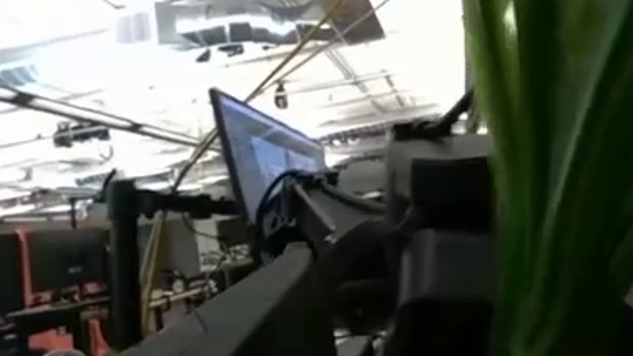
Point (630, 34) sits 6.6 cm from the camera.
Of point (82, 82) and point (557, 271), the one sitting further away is point (82, 82).
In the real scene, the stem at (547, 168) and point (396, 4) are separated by 406.5 cm, point to point.
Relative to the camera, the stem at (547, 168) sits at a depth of 7.6 cm.
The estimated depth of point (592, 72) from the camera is 6.9 cm.
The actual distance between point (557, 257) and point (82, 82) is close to 464.8 cm.
